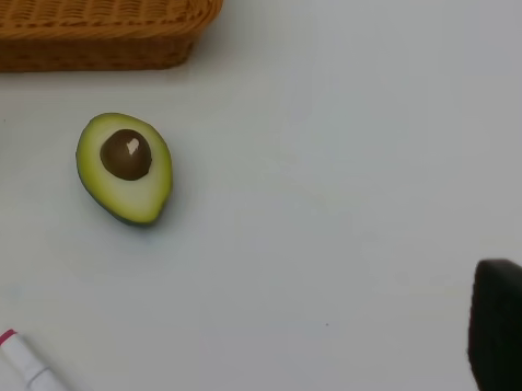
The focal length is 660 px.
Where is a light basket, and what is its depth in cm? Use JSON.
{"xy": [47, 46], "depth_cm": 53.1}
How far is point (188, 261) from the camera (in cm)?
43.5
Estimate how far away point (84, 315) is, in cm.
41.4
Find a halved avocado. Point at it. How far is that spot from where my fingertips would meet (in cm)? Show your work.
Where the fingertips would meet: at (222, 302), depth ≈ 12.0 cm
Halved avocado: at (126, 167), depth ≈ 44.0 cm
Forward = object depth − fingertip depth = 44.0 − 12.0 = 32.0 cm
Right of the fingertips ≈ -5.2 cm
Down from the fingertips ≈ -0.8 cm
Straight-line distance = √(forward² + right² + down²) = √(32.0² + (-5.2)² + (-0.8)²) = 32.4 cm
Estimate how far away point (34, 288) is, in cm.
42.9
